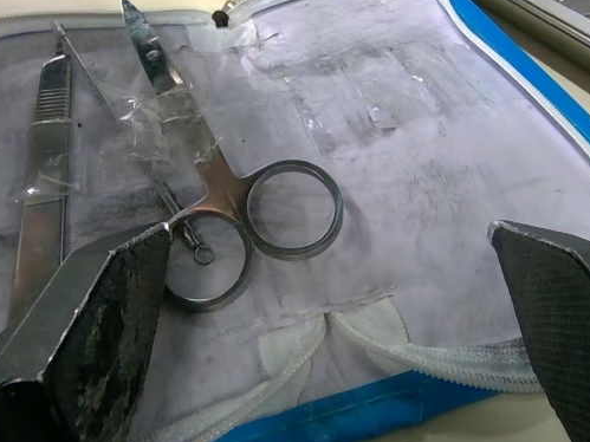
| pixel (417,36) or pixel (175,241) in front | pixel (175,241) |
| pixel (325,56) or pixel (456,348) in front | pixel (456,348) |
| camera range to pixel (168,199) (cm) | 11.4 |
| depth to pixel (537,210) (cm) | 10.9 |
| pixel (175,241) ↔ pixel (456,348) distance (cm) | 6.3 |
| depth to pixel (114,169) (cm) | 11.6 |
